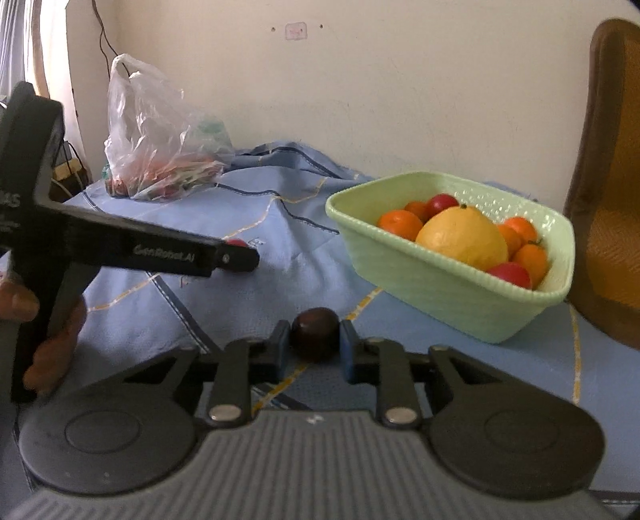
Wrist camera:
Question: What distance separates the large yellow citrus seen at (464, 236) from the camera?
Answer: Relative to the camera, the large yellow citrus seen at (464, 236) sits at a depth of 6.2 inches.

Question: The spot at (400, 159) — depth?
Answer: The spot at (400, 159) is at a depth of 13.2 inches.

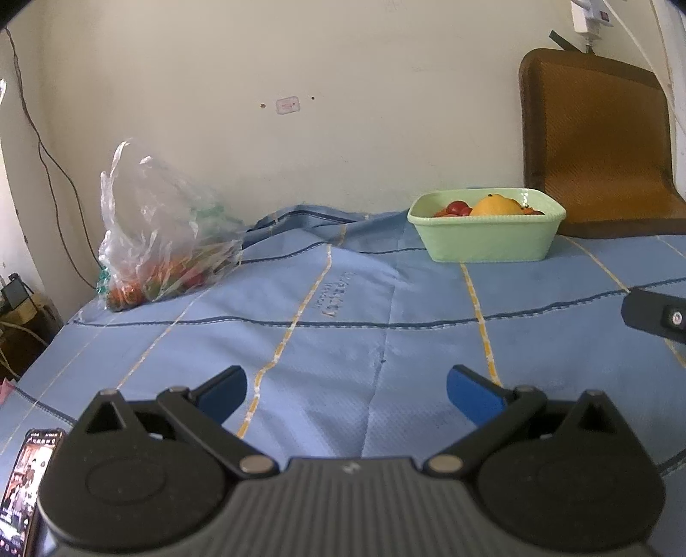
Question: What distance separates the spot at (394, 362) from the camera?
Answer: Relative to the camera, the spot at (394, 362) sits at a depth of 8.4 inches.

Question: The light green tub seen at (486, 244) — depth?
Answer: The light green tub seen at (486, 244) is at a depth of 11.8 inches.

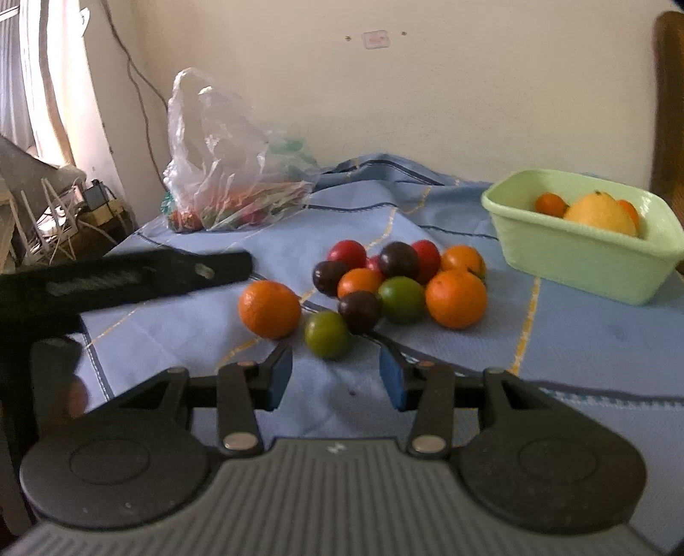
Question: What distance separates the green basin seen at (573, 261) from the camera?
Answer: Relative to the camera, the green basin seen at (573, 261) sits at a depth of 6.8 inches.

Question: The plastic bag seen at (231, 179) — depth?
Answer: The plastic bag seen at (231, 179) is at a depth of 15.7 inches.

